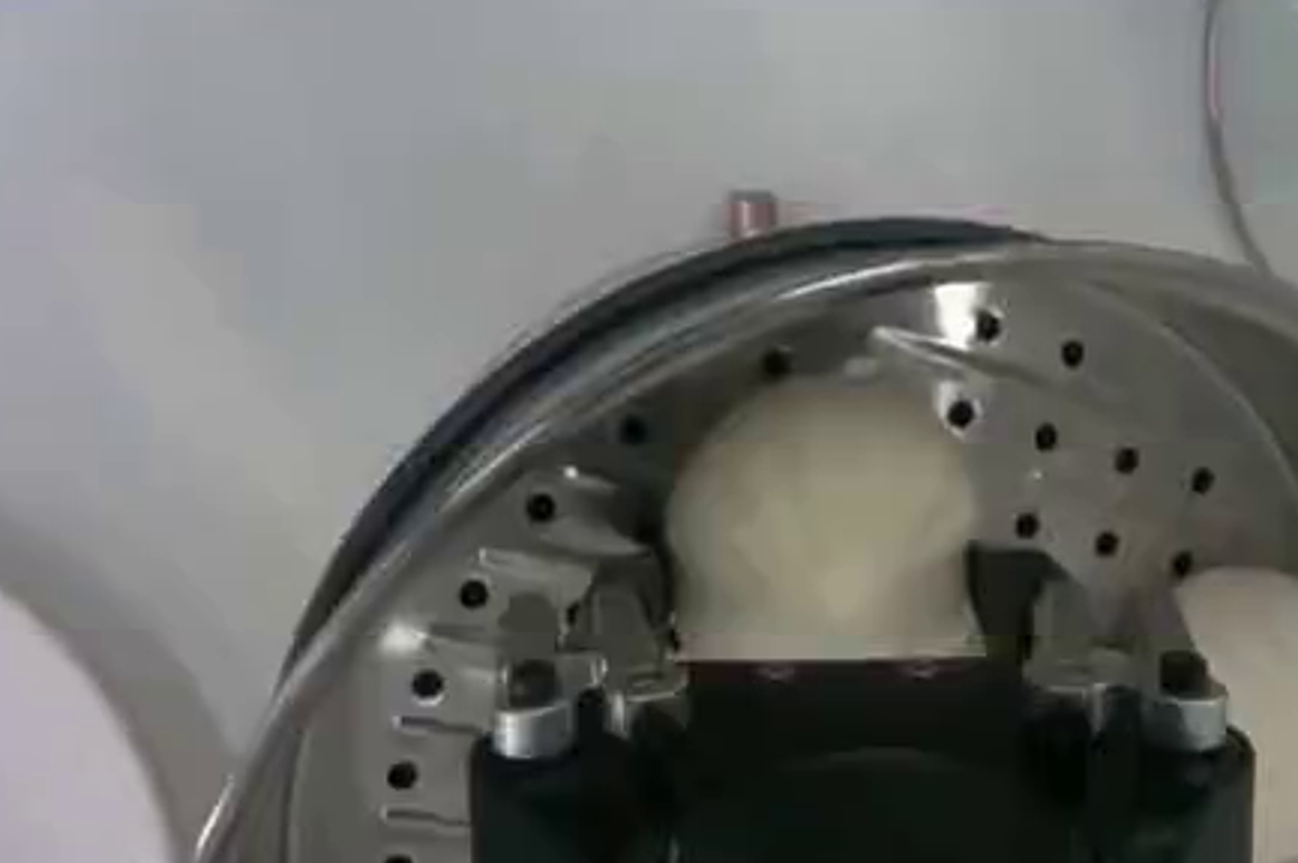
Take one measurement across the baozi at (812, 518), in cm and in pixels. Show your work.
True span ≈ 6.2 cm
Edges: (666, 524), (972, 512)
Span in pixels = √((972 - 666)² + (524 - 512)²) = 306 px
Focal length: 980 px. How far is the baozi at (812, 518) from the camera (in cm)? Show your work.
Depth = focal length × true span / span in pixels = 980 × 6.2 / 306 = 19.9 cm
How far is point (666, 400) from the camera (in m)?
0.225
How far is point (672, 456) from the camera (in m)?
0.227
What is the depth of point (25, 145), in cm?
31.5
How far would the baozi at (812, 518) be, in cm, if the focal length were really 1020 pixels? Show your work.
Depth = focal length × true span / span in pixels = 1020 × 6.2 / 306 = 20.7 cm
